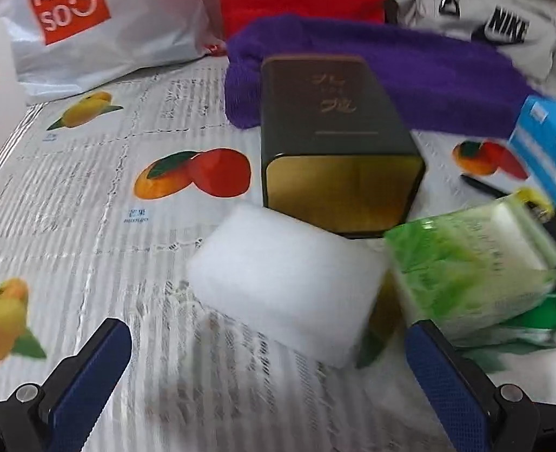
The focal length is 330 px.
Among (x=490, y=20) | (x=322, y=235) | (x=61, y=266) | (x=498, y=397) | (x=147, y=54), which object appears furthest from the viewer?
(x=490, y=20)

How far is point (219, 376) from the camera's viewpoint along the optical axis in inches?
5.42

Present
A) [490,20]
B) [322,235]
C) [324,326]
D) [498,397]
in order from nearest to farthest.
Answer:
[498,397] → [324,326] → [322,235] → [490,20]

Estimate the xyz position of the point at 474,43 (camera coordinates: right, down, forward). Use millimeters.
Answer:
(285, -263, 366)

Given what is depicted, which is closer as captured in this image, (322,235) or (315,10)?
(322,235)

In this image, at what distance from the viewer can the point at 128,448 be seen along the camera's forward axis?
0.11 m

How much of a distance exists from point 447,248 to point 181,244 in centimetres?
14.0

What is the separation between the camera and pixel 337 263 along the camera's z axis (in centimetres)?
14.1

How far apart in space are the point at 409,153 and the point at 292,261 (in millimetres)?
74

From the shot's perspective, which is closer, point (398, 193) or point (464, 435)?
point (464, 435)

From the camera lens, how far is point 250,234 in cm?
15.1

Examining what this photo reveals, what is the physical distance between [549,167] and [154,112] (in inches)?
14.11

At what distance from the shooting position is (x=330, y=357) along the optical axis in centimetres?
13.1

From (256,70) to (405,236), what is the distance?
17.8 centimetres

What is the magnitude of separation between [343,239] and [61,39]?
34.4 centimetres

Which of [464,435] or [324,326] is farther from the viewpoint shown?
[324,326]

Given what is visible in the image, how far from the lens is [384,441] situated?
0.12 meters

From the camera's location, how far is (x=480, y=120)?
0.822 ft

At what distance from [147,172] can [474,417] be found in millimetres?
237

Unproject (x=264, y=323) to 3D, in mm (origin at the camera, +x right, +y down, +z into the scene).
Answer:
(-6, 43, 142)

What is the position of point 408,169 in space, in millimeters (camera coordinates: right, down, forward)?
(63, -27, 151)

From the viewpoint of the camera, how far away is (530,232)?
0.12 metres

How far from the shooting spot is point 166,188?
21.6 cm
